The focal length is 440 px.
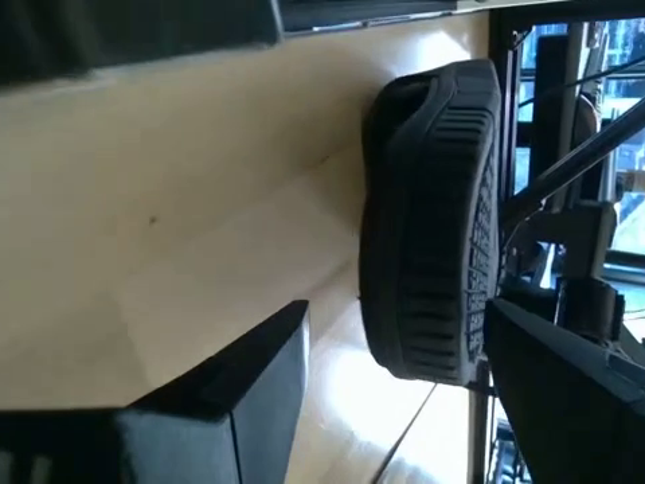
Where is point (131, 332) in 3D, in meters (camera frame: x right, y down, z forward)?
(-0.051, 0.025, 0.122)

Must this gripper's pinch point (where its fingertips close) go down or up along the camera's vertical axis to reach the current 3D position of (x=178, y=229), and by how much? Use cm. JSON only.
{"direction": "up", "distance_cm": 2.3}

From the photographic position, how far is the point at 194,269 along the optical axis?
0.452 ft

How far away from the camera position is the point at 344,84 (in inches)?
7.91

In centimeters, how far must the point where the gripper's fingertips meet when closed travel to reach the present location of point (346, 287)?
12.0

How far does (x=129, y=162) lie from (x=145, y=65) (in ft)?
0.22

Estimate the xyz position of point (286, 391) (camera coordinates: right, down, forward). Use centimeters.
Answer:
(-0.7, 2.8, 8.3)

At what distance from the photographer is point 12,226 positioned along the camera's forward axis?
94 mm

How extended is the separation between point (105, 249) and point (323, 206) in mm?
104

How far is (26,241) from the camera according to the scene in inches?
3.81

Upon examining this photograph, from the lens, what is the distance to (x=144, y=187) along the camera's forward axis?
0.392 feet

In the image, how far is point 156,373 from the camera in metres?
0.13

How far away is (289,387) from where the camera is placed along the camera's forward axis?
0.09 metres

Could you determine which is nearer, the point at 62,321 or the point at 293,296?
the point at 62,321

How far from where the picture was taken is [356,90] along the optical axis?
0.690 feet

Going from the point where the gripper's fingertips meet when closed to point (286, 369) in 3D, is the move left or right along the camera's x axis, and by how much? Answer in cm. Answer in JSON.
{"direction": "left", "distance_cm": 2.6}

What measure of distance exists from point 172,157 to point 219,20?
69 millimetres

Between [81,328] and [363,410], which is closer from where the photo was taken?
[81,328]

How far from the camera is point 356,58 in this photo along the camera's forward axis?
8.12 inches

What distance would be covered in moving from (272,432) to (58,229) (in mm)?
67

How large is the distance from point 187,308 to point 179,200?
0.109ft

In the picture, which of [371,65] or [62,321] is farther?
[371,65]

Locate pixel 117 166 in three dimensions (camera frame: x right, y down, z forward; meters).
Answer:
(-0.050, -0.019, 0.112)

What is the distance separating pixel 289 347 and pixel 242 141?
0.09m

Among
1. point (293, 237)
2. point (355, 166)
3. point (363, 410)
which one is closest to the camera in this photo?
point (293, 237)

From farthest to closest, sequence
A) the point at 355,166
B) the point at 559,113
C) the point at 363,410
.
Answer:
1. the point at 559,113
2. the point at 363,410
3. the point at 355,166

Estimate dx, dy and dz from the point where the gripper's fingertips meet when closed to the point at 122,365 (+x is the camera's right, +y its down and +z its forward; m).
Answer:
(-0.073, 0.014, 0.013)
